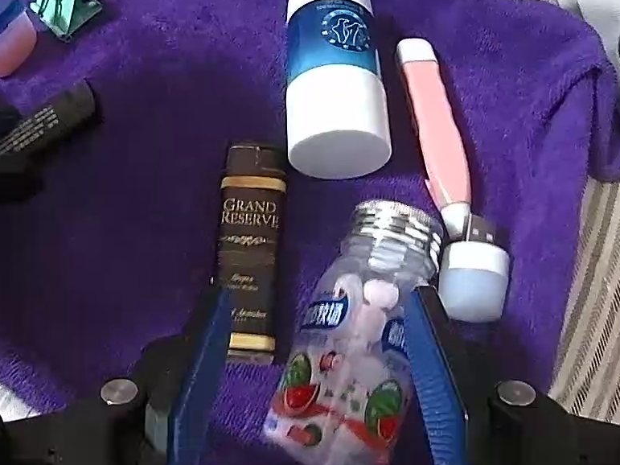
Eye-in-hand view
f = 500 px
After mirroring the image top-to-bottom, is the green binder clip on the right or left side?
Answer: left
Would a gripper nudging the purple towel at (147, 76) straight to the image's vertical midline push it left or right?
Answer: right
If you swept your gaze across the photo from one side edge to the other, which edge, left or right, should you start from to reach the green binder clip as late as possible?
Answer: right
